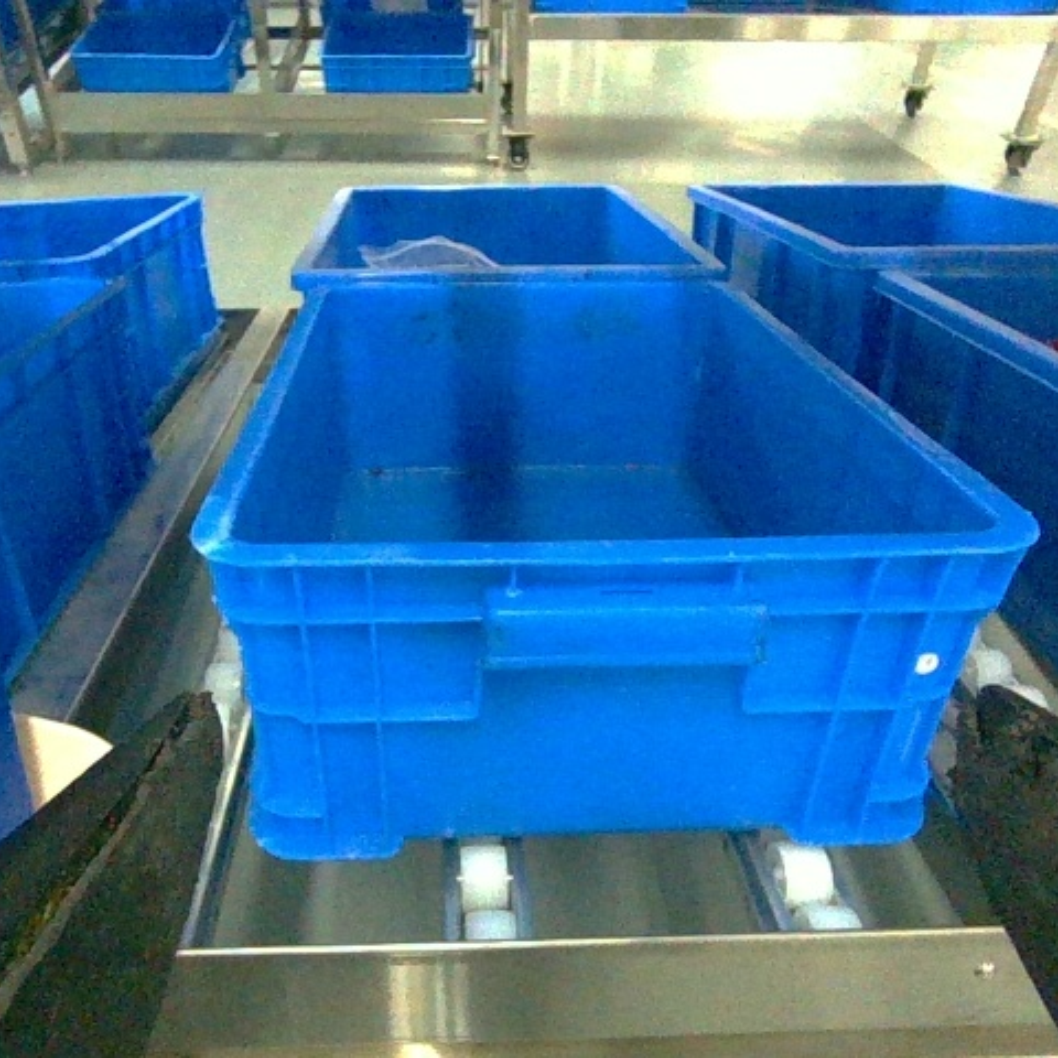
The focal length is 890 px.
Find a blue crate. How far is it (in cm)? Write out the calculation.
Location: (549, 578)
Edge pixels: (213, 575), (1022, 552)
Span in pixels = √((1022 − 213)² + (575 − 552)²) = 809 px
True span ≈ 30.1 cm
Depth = focal length × true span ÷ span in pixels = 890 × 30.1 ÷ 809 = 33.1 cm
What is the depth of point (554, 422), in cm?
73.9
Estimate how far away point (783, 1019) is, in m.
0.363
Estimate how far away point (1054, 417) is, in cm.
52.4
